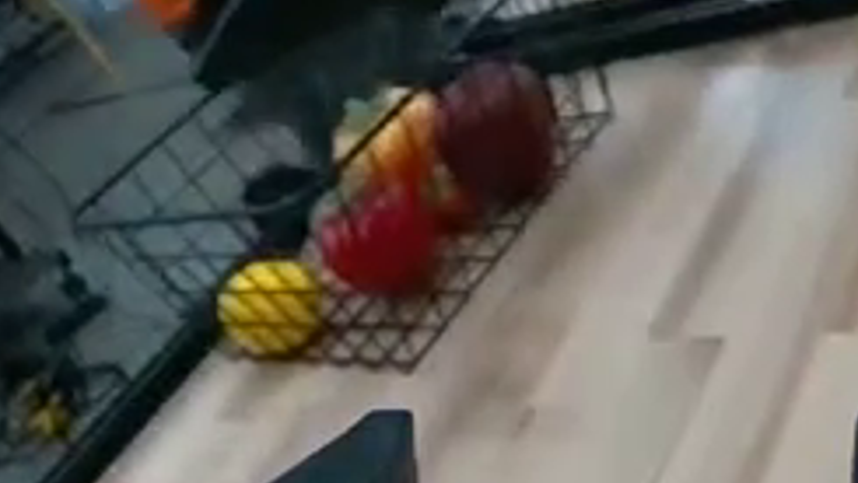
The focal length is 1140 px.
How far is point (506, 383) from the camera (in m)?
0.544
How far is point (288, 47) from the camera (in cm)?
43.2
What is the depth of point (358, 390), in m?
0.597
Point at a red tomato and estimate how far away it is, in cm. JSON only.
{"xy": [379, 232], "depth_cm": 62.5}
